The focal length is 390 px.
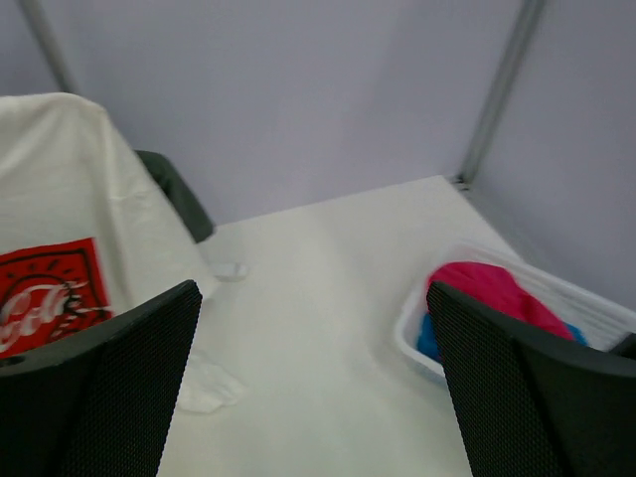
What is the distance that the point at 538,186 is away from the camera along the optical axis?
0.836 metres

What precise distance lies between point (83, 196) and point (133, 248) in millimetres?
80

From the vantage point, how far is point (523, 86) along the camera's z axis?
2.653 ft

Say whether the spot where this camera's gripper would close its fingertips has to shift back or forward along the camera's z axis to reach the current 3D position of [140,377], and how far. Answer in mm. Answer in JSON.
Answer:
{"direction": "back", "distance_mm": 48}

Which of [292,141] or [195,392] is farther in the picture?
[292,141]

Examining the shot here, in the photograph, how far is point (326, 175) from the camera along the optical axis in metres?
0.840

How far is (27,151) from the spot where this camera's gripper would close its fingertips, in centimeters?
33.5

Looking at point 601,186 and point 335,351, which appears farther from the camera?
point 601,186

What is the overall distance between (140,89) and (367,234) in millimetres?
493

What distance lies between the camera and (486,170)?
972 mm

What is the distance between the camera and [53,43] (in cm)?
50.1

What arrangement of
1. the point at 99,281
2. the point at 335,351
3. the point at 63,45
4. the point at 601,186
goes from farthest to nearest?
the point at 601,186 > the point at 335,351 > the point at 63,45 > the point at 99,281

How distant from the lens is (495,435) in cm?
9.7

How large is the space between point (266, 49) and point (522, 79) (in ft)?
1.800

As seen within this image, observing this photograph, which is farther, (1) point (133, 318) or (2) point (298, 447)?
(2) point (298, 447)

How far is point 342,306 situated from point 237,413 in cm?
25.1

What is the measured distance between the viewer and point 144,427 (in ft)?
0.339

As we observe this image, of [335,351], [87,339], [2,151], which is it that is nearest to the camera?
[87,339]

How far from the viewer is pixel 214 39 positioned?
0.568 m

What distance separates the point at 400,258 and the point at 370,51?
39.0 cm

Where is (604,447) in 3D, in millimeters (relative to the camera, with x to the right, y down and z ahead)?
(47, 34, 63)

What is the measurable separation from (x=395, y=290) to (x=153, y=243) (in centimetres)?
43.8

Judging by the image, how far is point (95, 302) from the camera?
459 millimetres

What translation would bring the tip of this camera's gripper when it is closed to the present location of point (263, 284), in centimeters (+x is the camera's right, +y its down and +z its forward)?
(-10.3, 6.1, 58.2)

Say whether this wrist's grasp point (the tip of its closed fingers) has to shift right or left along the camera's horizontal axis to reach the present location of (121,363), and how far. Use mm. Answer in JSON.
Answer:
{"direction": "left", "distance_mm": 45}

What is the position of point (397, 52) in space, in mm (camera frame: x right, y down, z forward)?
(141, -341, 691)

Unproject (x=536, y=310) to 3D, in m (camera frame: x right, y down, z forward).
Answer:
(0.305, 0.096, 0.540)
